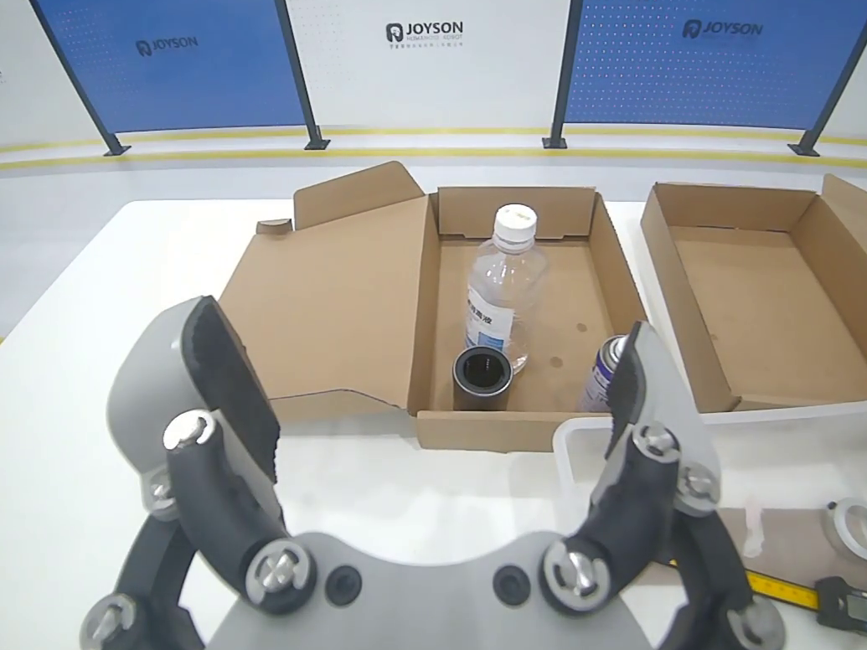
Q: Does a push to the left in the image carry the yellow-and-black digital caliper seen at 838,600 away from or toward the white cap seen at 515,224?
A: toward
Q: If crop_x is updated from the yellow-and-black digital caliper seen at 838,600's center x to the white cap seen at 515,224's center x, does the crop move toward the left or right?
A: left
Q: If the items were numbered upward starting from the bottom of the picture, which of the short black metal cylinder seen at 481,378 or the yellow-and-black digital caliper seen at 838,600 gets the smaller number?
A: the yellow-and-black digital caliper
